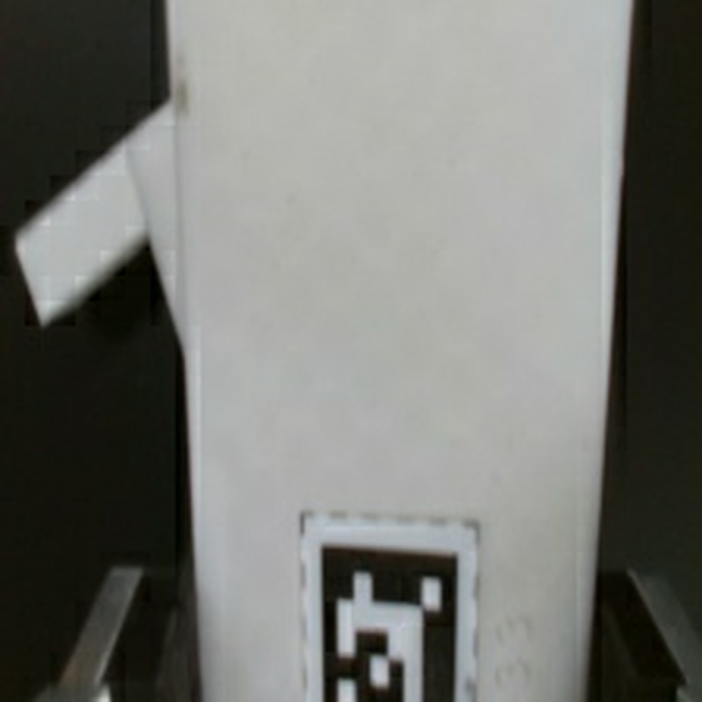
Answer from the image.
Relative to the camera, is the spot at pixel x=318, y=449 nearer than the spot at pixel x=14, y=299?
a) Yes
b) No
a
What distance separates the spot at pixel x=164, y=459 from the camera?
a) 24 centimeters
b) 12 centimeters
a
Say which is more distant from the camera: the spot at pixel x=142, y=164 or the spot at pixel x=145, y=374.
a) the spot at pixel x=145, y=374
b) the spot at pixel x=142, y=164
a
